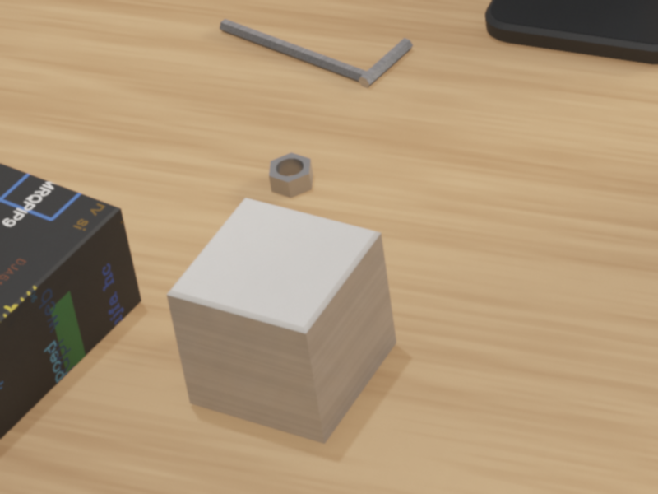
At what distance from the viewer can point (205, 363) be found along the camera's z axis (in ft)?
2.410

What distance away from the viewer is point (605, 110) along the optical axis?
2.729 ft

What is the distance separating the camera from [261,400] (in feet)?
2.404

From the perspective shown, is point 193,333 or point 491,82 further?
point 491,82

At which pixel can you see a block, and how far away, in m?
[283, 319], 0.708 m

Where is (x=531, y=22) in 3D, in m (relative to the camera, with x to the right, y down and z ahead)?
(0.067, -0.074, 0.858)

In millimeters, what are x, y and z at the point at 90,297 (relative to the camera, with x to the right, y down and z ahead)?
(-70, 15, 764)

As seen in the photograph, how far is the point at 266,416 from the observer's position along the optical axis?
73.6 centimetres

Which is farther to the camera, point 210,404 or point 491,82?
point 491,82

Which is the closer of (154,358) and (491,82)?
(154,358)

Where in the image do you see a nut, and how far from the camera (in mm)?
(288,169), 824 mm

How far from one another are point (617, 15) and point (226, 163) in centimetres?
13.9

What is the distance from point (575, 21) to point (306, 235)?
16.7 centimetres

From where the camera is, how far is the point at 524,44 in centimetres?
86.1

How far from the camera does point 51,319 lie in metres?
0.752

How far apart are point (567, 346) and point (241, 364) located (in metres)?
0.097

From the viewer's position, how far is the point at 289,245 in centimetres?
73.1

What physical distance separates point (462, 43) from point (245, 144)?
0.277 feet

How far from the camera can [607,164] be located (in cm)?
81.1
